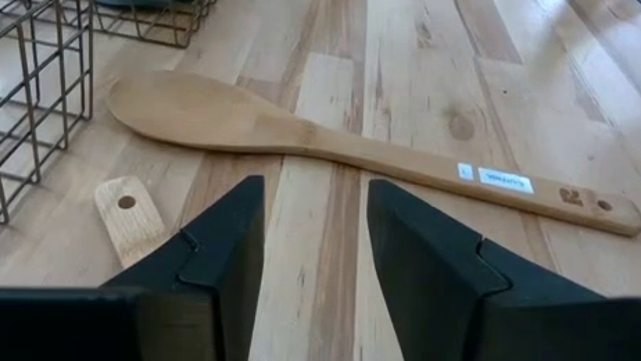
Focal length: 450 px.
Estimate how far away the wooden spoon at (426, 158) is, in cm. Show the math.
Real size ≈ 32.3 cm
Opposite edges: (110, 94), (631, 200)
Size in the image = sqrt((631 - 110)^2 + (200 - 94)^2) = 532 px
Depth = focal length * real size / size in the image = 450 * 32.3 / 532 = 27.3 cm
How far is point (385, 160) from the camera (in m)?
0.270
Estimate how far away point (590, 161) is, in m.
0.300
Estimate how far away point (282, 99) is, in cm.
31.4
